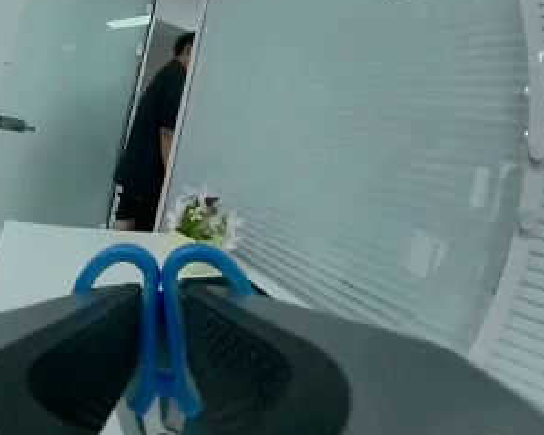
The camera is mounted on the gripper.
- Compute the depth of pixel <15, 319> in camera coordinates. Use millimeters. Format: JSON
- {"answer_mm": 54}
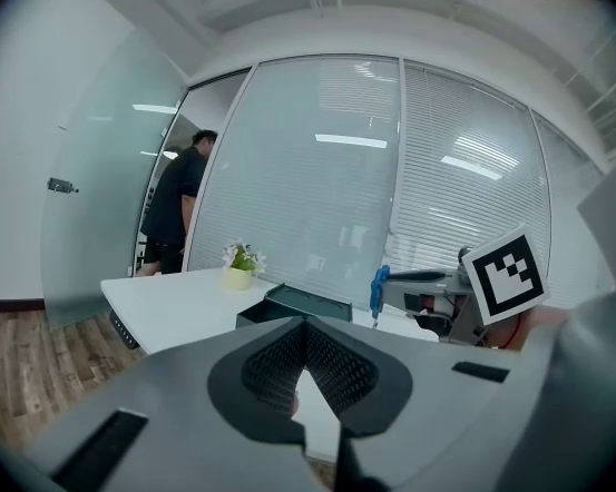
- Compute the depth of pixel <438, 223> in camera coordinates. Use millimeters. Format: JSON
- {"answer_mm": 677}
